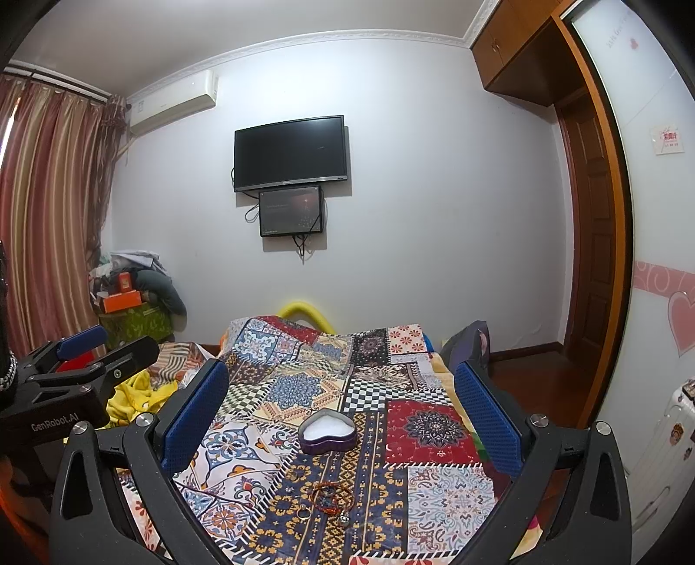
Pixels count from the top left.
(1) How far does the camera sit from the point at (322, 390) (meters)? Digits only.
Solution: 0.57
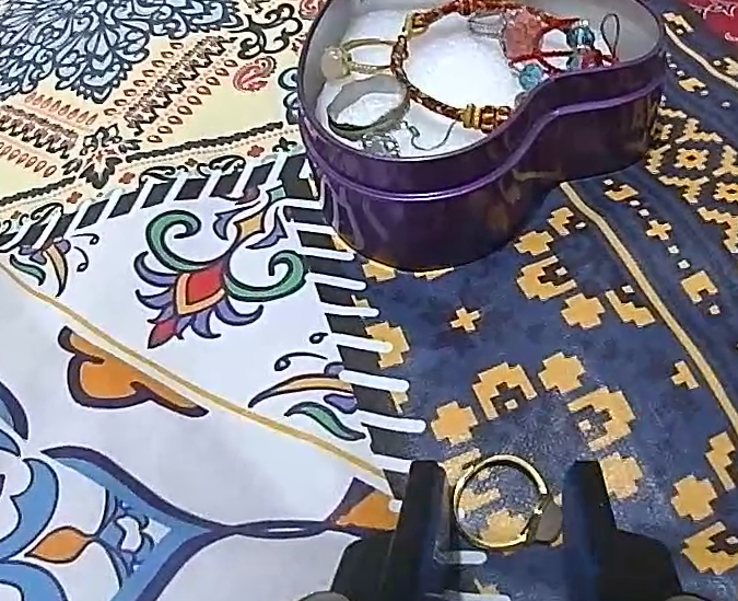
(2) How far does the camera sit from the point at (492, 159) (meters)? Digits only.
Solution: 0.14
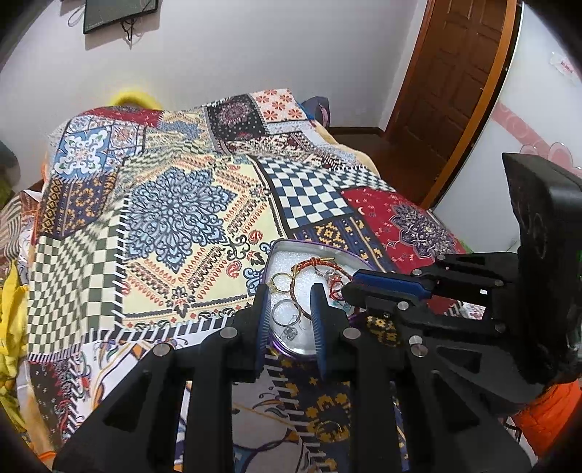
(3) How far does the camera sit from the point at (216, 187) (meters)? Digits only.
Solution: 0.24
